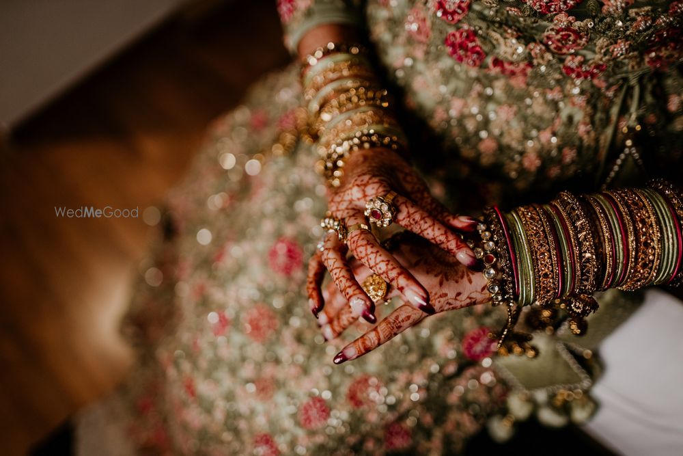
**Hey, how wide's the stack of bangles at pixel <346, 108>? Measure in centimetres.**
6.5 centimetres

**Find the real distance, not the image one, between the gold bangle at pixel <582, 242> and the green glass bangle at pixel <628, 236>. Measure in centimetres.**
2.8 centimetres

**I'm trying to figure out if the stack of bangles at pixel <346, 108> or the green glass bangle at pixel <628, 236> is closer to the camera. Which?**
The green glass bangle

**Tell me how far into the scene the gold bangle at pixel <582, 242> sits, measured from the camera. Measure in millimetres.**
350 millimetres

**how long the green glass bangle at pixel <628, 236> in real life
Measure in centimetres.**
5.8 centimetres

